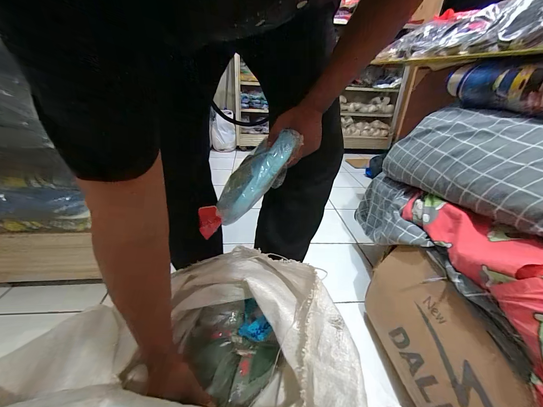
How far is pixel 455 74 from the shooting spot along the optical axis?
0.66 meters

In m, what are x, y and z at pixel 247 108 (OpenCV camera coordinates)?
(-0.223, -0.878, 2.144)

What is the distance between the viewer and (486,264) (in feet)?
1.25

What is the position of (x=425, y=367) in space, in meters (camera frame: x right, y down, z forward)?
(0.298, 0.319, 0.451)

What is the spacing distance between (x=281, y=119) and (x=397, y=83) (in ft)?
7.74

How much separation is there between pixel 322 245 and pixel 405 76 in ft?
6.79

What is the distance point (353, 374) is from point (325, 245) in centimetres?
71.4

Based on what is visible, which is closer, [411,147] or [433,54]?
[411,147]

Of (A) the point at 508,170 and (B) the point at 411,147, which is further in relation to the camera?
(B) the point at 411,147

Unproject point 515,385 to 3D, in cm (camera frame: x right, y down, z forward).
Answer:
(34.1, 25.5, 32.6)

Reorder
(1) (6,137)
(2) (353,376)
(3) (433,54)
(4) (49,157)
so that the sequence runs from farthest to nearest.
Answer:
(3) (433,54)
(4) (49,157)
(1) (6,137)
(2) (353,376)

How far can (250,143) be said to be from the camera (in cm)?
227.5

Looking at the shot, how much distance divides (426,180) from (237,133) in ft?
6.01

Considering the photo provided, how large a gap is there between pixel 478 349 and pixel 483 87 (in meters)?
0.61

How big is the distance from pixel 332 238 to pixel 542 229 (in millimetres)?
779

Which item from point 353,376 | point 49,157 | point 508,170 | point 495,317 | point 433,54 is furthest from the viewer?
point 433,54

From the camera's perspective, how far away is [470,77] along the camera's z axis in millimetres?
629

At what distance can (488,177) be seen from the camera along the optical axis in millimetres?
468

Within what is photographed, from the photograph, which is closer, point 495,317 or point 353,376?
point 353,376

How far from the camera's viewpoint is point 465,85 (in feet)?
2.10

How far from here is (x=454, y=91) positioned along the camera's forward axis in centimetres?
65.9

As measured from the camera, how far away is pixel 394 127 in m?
2.29

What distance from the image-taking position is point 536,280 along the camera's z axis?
327 millimetres
